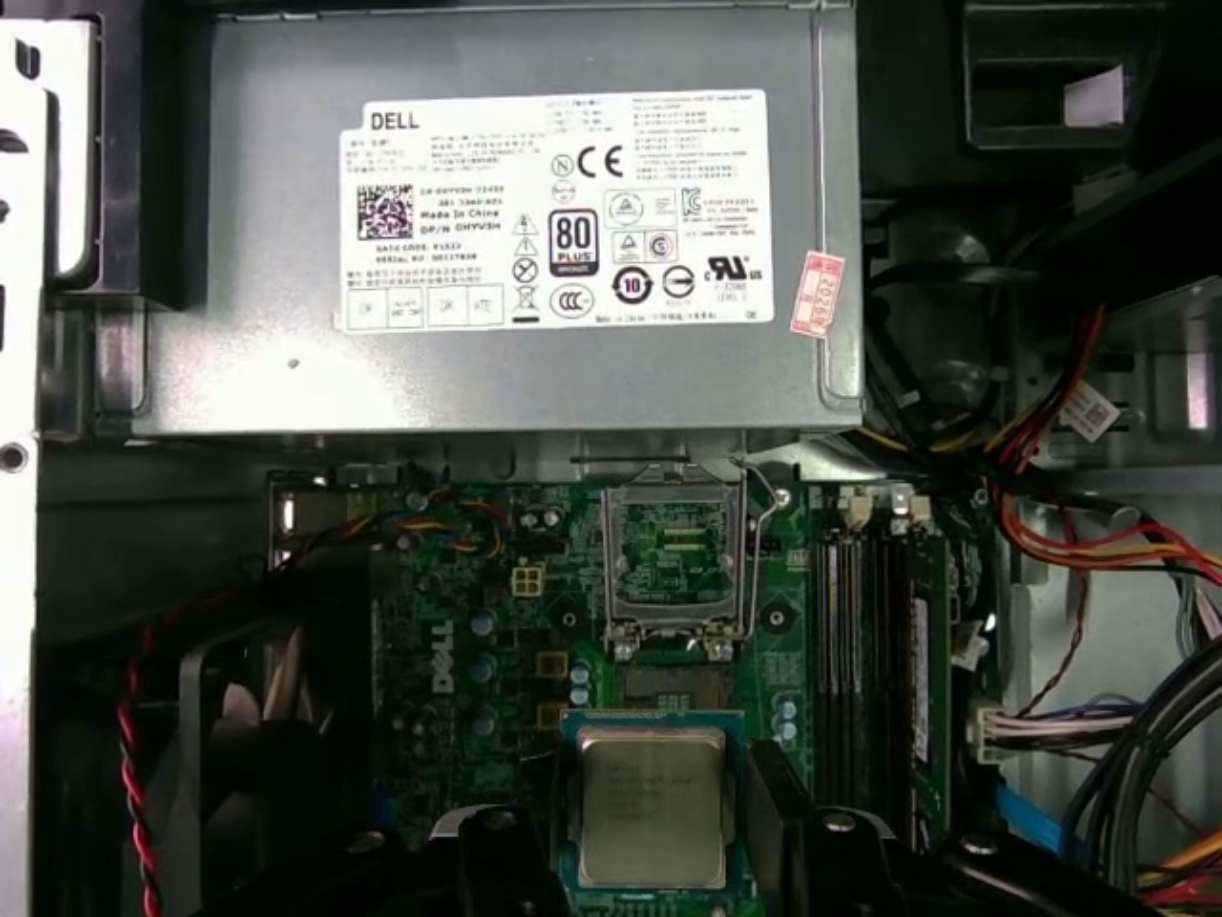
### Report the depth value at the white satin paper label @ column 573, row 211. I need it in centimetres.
13.6 cm

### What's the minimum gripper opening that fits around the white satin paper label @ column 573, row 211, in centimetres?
4.2 cm

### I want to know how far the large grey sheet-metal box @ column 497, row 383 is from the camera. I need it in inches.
5.3 in

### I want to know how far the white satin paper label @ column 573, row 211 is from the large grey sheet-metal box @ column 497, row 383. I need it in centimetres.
3.4 cm

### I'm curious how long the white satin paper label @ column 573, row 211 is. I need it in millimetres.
77 mm

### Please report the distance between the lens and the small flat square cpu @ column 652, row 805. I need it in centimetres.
15.1 cm

